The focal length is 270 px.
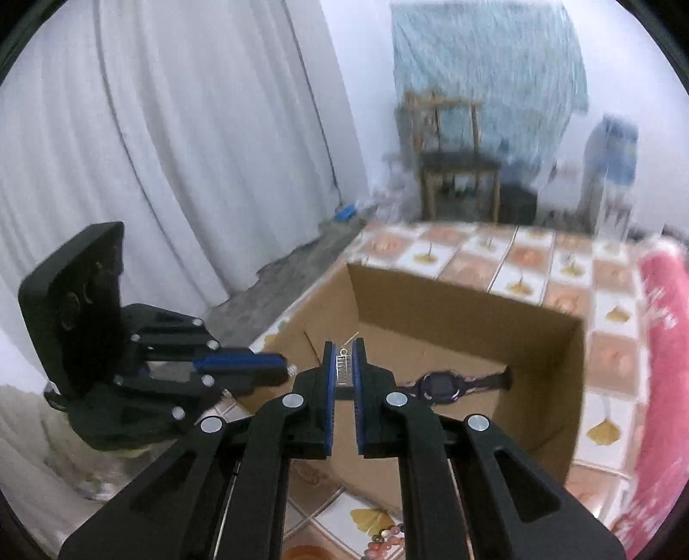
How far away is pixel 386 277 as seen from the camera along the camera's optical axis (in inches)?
12.43

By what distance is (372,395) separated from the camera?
0.275ft

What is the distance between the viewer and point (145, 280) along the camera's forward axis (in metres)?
1.025

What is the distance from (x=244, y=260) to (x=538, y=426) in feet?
4.692

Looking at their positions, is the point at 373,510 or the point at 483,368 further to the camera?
the point at 483,368

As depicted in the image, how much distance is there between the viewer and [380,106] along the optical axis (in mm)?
1453

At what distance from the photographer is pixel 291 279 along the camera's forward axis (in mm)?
1373

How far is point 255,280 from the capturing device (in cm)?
144.3

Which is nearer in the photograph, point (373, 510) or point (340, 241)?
point (373, 510)

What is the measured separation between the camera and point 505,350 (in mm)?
261

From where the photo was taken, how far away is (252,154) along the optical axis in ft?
3.984

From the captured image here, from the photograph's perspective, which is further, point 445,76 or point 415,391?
point 445,76

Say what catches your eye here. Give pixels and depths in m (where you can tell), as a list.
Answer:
- wooden chair (457, 168): 1.033 m
- small silver ladder-shaped earring (343, 368)
- dark wristwatch (444, 386): 0.276 m
- bead bracelet (388, 539)
- tablecloth (530, 259): 0.414 m
- open cardboard box (457, 302): 0.272 m

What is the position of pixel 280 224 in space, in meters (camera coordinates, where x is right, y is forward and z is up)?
(-0.349, 1.488, 0.348)

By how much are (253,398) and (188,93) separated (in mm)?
1347

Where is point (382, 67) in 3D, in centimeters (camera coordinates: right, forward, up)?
(27.7, 133.4, 146.8)

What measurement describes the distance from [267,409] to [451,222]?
1565mm

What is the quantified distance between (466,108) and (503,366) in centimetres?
172.6
